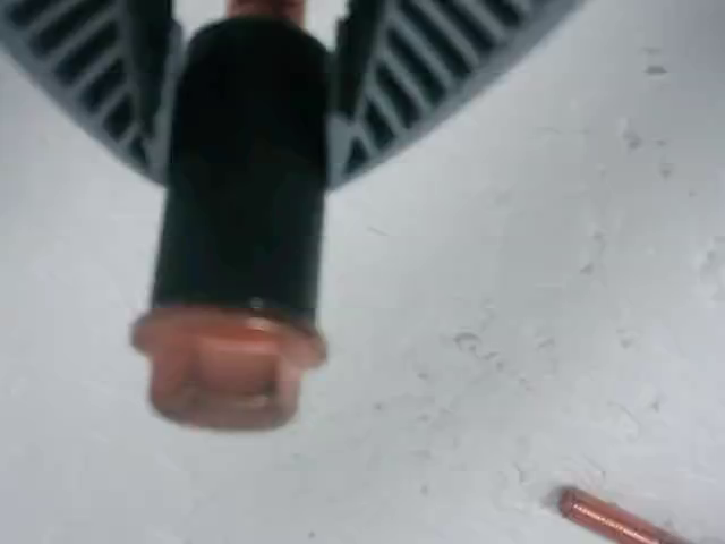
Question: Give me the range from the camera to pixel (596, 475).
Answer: 217 millimetres

